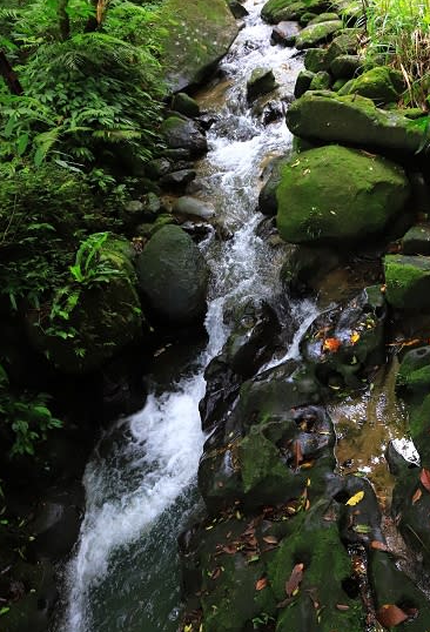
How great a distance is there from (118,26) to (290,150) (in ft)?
10.4

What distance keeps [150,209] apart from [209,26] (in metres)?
6.19

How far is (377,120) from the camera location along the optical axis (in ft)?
18.8

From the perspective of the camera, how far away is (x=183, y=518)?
200 inches

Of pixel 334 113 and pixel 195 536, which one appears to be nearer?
pixel 195 536

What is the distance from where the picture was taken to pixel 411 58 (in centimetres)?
639

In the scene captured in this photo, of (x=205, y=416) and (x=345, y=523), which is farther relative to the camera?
(x=205, y=416)

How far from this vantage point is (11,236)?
482 cm

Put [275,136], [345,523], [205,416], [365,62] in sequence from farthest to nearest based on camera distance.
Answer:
[275,136] → [365,62] → [205,416] → [345,523]

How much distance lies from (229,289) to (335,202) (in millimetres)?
1783

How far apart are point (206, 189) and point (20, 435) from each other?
186 inches

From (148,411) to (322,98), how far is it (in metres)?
4.27

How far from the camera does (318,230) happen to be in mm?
5808

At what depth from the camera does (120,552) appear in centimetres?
507

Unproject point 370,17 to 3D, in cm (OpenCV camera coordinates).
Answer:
(221, -426, 698)

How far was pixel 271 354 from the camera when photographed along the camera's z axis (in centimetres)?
577

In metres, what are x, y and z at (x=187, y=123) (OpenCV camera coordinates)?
(-0.48, -3.35, 8.81)

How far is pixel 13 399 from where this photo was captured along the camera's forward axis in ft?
16.2

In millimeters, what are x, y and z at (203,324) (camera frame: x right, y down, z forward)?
(-133, 94, 6427)

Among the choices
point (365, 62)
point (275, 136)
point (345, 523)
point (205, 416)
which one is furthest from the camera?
point (275, 136)

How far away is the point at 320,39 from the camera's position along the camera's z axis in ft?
33.1

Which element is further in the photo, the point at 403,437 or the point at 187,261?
the point at 187,261

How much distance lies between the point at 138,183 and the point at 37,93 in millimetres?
1735
